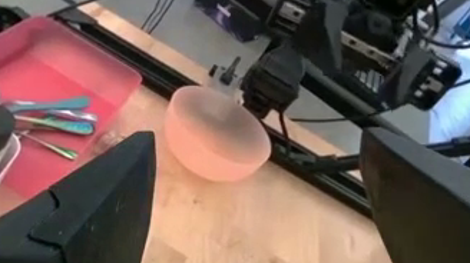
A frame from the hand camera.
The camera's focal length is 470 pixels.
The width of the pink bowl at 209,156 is 6.4 inches.
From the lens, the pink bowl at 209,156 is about 26.0 inches away.
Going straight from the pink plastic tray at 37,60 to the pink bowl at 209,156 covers 11.8 inches.
